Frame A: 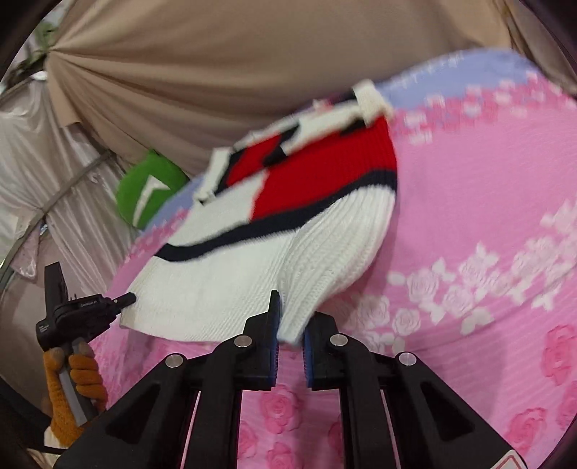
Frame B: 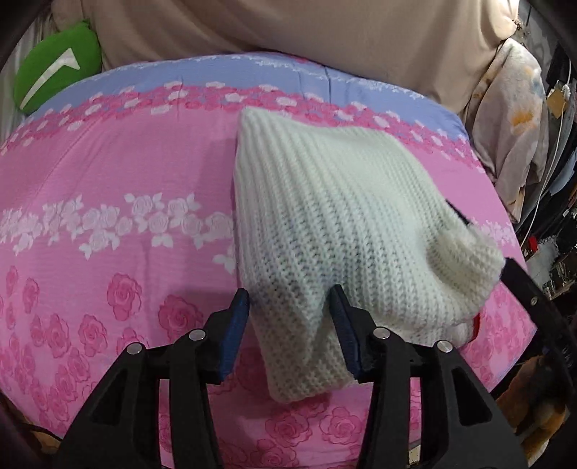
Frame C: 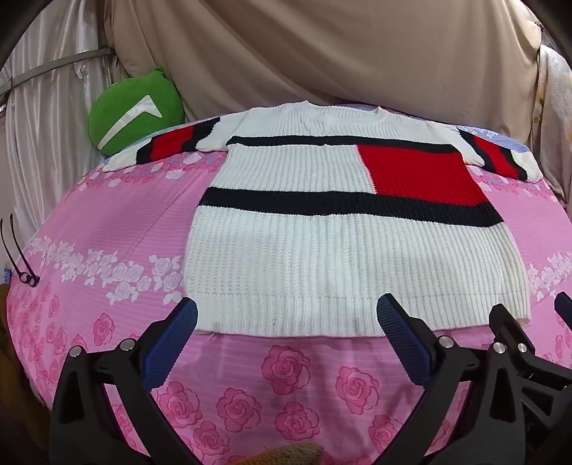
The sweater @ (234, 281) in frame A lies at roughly 0.218 m from the camera.
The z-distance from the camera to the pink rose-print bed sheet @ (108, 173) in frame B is 0.188 m.
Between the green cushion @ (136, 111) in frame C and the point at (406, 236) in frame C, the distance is 0.783 m.
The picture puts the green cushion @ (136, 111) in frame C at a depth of 0.510 m.
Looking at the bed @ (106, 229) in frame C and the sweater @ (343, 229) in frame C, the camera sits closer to the sweater.
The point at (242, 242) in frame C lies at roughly 0.218 m from the camera.
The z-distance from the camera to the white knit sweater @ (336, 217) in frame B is 0.131 m.
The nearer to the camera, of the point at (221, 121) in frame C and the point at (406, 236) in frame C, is the point at (406, 236) in frame C.
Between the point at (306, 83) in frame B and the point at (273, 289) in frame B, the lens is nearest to the point at (273, 289) in frame B.
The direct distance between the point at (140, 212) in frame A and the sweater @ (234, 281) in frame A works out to 0.757 m.
